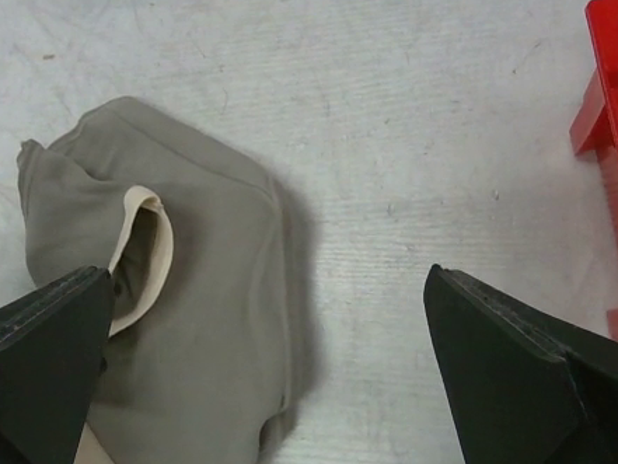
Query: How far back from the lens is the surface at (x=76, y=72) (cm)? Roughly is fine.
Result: 38 centimetres.
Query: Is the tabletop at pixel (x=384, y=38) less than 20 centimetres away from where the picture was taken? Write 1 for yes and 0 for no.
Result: 0
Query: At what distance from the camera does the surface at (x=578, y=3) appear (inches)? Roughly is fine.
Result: 12 inches.
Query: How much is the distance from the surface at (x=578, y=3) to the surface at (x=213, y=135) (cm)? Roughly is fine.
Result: 22 centimetres.
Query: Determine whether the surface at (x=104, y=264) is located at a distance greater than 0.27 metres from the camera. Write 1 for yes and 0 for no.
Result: 1
